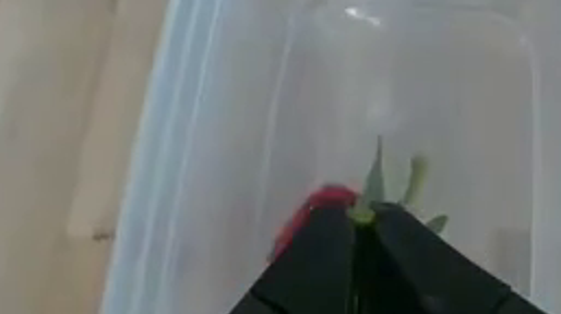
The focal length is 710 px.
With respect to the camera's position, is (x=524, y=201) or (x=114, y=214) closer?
(x=524, y=201)

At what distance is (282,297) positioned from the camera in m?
0.074

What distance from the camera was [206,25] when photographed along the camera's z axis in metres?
0.194

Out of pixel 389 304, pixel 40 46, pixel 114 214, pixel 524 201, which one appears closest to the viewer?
pixel 389 304

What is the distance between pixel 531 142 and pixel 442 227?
3.7 cm

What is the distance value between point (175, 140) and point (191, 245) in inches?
1.14

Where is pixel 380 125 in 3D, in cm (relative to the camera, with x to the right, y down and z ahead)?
(3.1, -1.0, 21.7)

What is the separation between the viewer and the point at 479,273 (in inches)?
3.21

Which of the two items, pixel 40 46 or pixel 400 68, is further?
pixel 40 46

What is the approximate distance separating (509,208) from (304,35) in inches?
3.28

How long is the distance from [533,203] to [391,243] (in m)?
0.127

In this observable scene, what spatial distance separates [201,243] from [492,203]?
0.083m

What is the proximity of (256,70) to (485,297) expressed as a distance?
15.4 cm

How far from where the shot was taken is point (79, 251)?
0.728 feet

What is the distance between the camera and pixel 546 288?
19.5 centimetres

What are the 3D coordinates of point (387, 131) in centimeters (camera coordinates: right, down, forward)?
(3.3, -0.8, 21.6)

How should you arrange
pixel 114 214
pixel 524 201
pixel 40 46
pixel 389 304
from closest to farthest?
1. pixel 389 304
2. pixel 524 201
3. pixel 114 214
4. pixel 40 46

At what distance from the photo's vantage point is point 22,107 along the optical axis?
0.241m

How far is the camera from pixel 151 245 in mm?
173

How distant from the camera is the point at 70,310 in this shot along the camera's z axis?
0.217m

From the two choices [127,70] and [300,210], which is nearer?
[300,210]

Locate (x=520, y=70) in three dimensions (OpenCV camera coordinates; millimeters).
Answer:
(74, -27, 215)

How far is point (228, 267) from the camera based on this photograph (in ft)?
0.687
